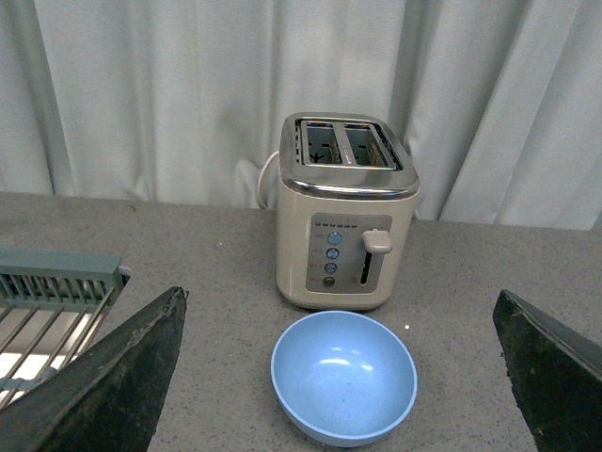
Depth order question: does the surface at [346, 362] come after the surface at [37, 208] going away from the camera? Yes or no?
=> No.
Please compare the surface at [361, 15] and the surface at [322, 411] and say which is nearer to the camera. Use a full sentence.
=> Of the surface at [361, 15] and the surface at [322, 411], the shallower in depth is the surface at [322, 411].
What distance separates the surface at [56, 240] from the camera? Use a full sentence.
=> The depth at the surface at [56, 240] is 0.568 metres.
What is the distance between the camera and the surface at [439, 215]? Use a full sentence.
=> The distance from the camera to the surface at [439, 215] comes out to 0.676 metres.
